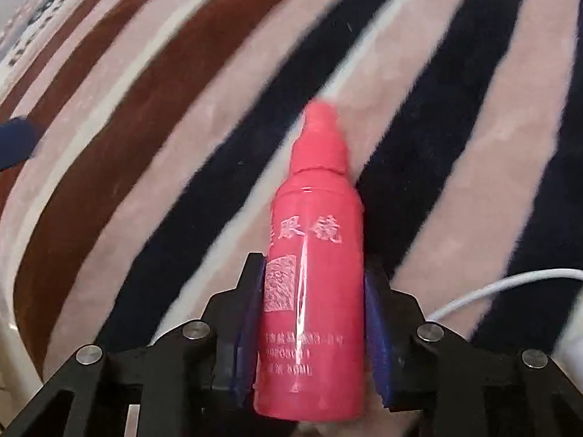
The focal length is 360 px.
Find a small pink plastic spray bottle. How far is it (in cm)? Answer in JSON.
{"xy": [312, 332], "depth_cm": 9.3}
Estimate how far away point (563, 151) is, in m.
0.124
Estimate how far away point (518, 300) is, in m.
0.108
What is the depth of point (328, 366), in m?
0.089
